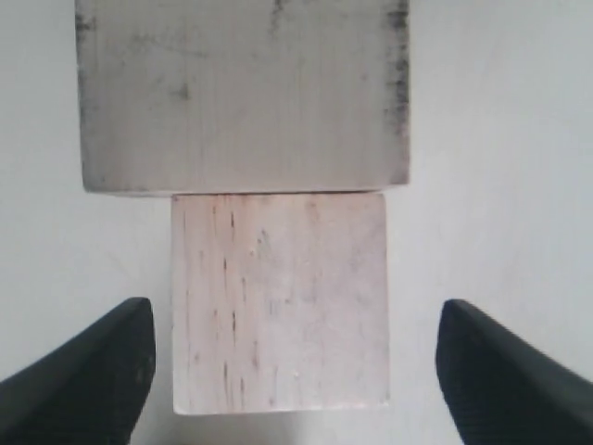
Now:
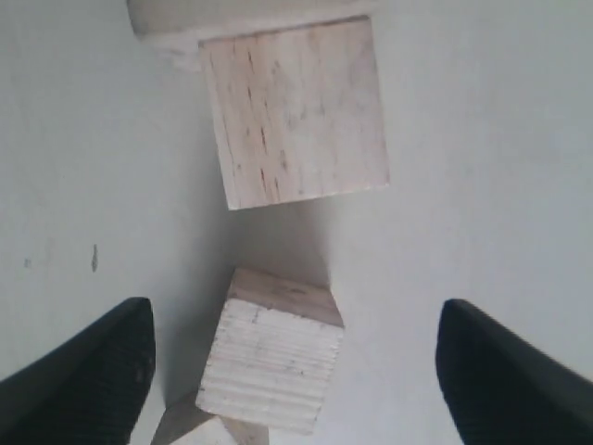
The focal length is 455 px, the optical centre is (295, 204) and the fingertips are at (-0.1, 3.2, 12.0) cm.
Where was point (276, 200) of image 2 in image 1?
[239, 409]
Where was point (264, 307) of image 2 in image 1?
out of view
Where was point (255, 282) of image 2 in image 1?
out of view
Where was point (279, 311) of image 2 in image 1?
out of view
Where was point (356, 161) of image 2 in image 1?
[349, 371]
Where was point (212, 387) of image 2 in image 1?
out of view
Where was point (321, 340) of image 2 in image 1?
out of view
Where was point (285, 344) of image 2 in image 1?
out of view
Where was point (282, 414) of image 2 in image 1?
out of view
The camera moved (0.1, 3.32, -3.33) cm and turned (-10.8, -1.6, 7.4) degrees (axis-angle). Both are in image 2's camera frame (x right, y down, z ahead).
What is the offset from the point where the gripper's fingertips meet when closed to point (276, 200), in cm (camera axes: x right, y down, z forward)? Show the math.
In image 1: (239, 409)
Lens distortion: small
With the camera's turn undone = (239, 409) rotated by (10.8, 1.6, -7.4) degrees = (275, 317)
Shift in y = 317 - 200 = 117 px
Pixels from centre = 317 - 204 = 113 px
Depth = (focal length × move down - pixels from centre × move ahead) / shift = (455 × 3.32 - 113 × (-3.33)) / 117 = (1510.6 - (-376.29)) / 117 = 1886.89 / 117 = 16.1 cm
Right of the camera = (x - centre x) × depth / focal length = (276 - 295) × 16.1 / 455 = -0.7 cm
Down from the camera = (y - centre y) × depth / focal length = (200 - 204) × 16.1 / 455 = -0.1 cm
From the fingertips = (right, down, depth) - fingertips = (-0.7, -0.1, 16.1) - (-0.1, 3.2, 12.0) = (-0.6, -3.3, 4.1) cm
Would closing now pinch that exact spot? no
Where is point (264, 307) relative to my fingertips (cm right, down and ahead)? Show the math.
In image 1: out of view, so can't triangulate
Estimated depth ≈ 18.2 cm
Right of the camera = (x - centre x) × depth / focal length = (264 - 295) × 18.2 / 455 = -1.2 cm
Down from the camera = (y - centre y) × depth / focal length = (307 - 204) × 18.2 / 455 = 4.1 cm
From the fingertips = (right, down, depth) - fingertips = (-1.2, 4.1, 18.2) - (-0.1, 3.2, 12.0) = (-1.1, 0.9, 6.2) cm
Would closing now pinch that exact spot? no
